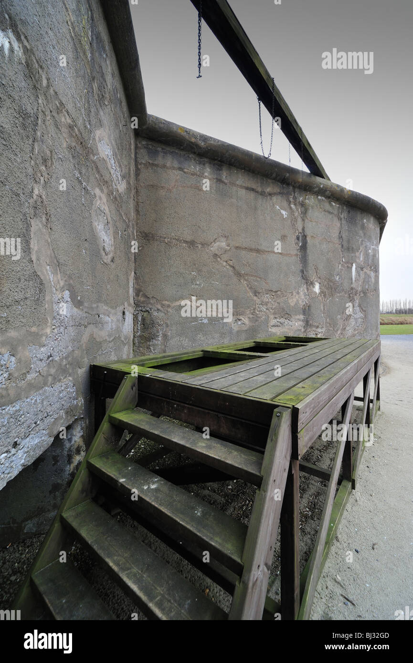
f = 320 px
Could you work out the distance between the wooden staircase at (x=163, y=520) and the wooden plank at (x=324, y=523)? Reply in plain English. Straight-line distance, the wooden staircase at (x=163, y=520) to the wooden plank at (x=324, y=523): 100 cm.
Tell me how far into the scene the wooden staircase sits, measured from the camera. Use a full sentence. The wooden staircase lies at roughly 133 cm from the camera.
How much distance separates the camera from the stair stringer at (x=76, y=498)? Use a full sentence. The picture puts the stair stringer at (x=76, y=498) at a depth of 157 cm.
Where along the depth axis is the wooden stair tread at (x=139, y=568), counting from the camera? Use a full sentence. Relative to the camera, the wooden stair tread at (x=139, y=568) sits at a depth of 129 cm.
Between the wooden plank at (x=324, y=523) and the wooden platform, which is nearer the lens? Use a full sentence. Weighing the wooden platform against the wooden plank at (x=324, y=523) for camera distance, the nearer is the wooden platform.
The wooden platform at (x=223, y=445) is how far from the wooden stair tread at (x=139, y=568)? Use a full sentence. Going straight from the wooden stair tread at (x=139, y=568) to the wooden platform at (x=223, y=445) covers 59 cm.
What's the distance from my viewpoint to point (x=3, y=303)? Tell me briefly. Point (x=3, y=303) has a depth from the camera of 135 cm.
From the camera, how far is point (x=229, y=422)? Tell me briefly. Point (x=229, y=422) has a depth from the camera of 155 cm.
